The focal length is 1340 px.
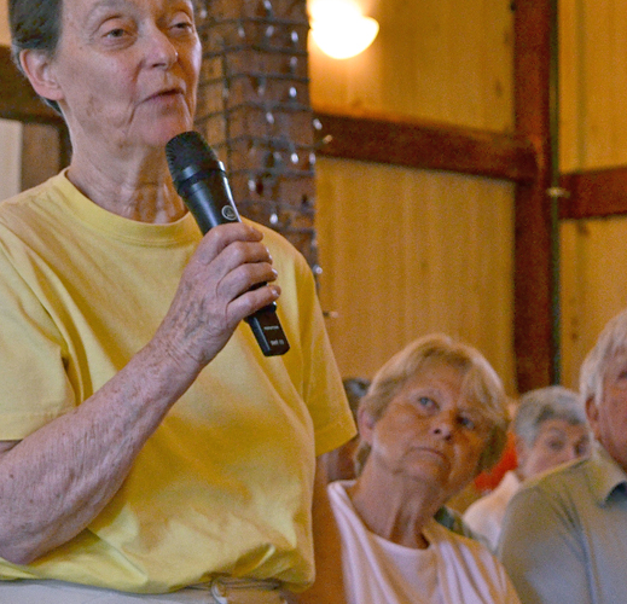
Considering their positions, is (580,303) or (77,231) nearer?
(77,231)

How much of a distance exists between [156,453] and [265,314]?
7.6 inches

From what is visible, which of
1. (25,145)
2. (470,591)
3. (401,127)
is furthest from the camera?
(401,127)

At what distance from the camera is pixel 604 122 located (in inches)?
285

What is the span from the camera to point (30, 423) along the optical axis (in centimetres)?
119

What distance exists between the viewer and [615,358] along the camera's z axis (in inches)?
107

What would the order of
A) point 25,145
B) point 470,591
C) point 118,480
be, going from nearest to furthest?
point 118,480 < point 470,591 < point 25,145

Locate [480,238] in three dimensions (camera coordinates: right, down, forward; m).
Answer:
(0.89, -0.34, 7.14)

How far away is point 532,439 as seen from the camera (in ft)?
14.5

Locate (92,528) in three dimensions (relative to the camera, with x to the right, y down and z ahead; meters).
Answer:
(-0.20, 0.20, 1.22)

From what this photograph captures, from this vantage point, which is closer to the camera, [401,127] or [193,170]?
[193,170]

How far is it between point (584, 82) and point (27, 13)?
6.27 meters

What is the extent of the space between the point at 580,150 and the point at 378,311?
5.21ft

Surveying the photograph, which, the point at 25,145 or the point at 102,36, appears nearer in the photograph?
the point at 102,36

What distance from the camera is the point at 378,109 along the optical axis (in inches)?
264

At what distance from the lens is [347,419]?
1603mm

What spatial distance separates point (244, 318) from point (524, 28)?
649 cm

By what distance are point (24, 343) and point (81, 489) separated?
0.50 ft

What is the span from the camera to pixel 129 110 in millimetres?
1333

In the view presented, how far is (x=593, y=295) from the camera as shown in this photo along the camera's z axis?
283 inches

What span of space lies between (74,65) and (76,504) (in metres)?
0.45

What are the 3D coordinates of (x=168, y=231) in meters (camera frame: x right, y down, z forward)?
(-0.15, -0.07, 1.37)

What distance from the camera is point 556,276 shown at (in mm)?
7231
